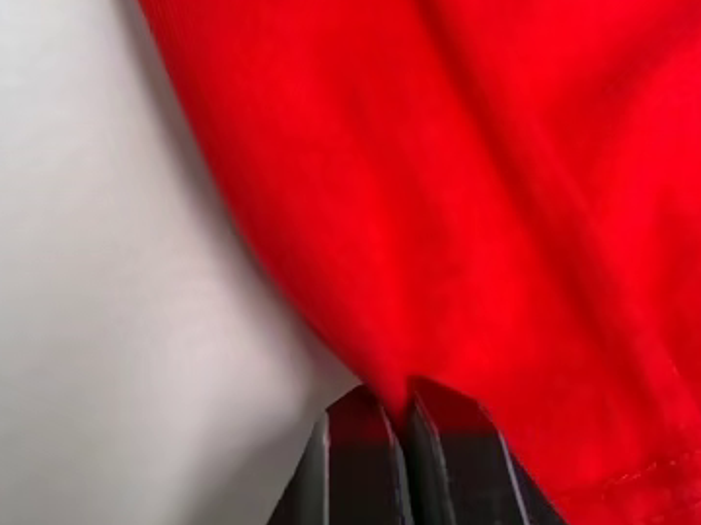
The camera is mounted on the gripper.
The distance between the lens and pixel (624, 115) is 12 centimeters.
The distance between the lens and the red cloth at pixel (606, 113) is 12 centimeters.
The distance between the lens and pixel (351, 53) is 11 centimeters.
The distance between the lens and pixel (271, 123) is 10 centimeters.
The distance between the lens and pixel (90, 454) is 9 centimeters.
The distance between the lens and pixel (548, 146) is 11 centimeters.
